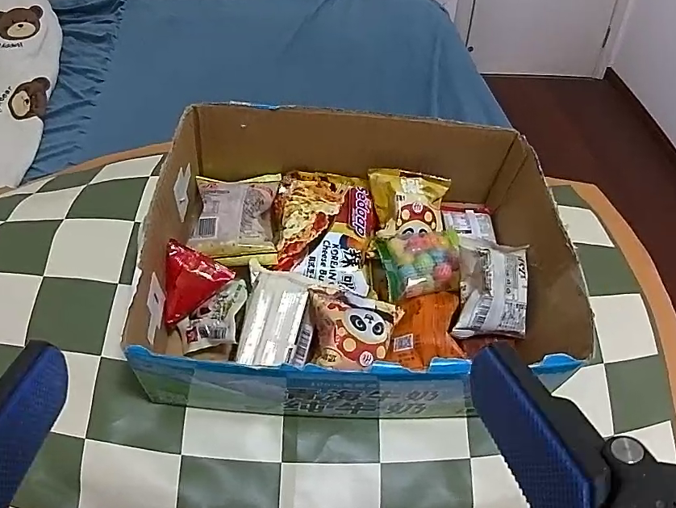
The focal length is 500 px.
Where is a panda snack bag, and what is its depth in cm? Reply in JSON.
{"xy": [353, 326], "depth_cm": 35.2}
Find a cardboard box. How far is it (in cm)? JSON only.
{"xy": [232, 140], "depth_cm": 46.3}
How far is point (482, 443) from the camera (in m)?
0.339
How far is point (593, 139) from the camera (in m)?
1.687
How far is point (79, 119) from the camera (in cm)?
116.0
